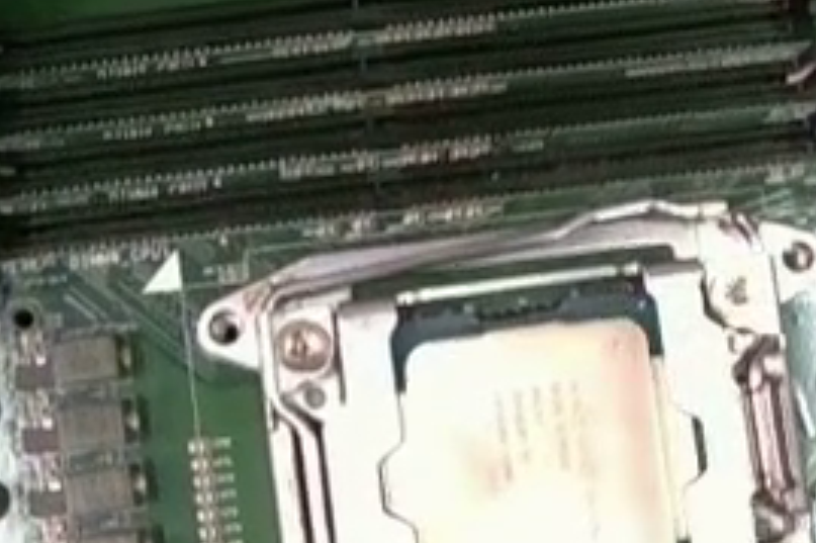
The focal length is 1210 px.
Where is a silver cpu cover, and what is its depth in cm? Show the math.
Pixel: (532, 426)
Opposite edges: (277, 494), (799, 434)
Span in the image = √((799 − 277)² + (494 − 434)²) = 525 px
Actual span ≈ 8.3 cm
Distance from the camera = focal length × actual span ÷ span in the image = 1210 × 8.3 ÷ 525 = 19.1 cm
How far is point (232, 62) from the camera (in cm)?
19.5
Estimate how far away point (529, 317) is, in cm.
19.0
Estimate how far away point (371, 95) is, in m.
0.198
